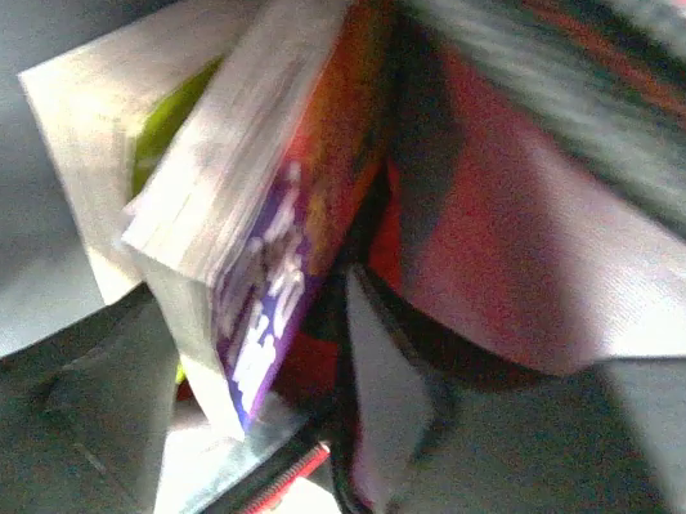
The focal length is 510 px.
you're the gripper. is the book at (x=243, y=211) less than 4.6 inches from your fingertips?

yes

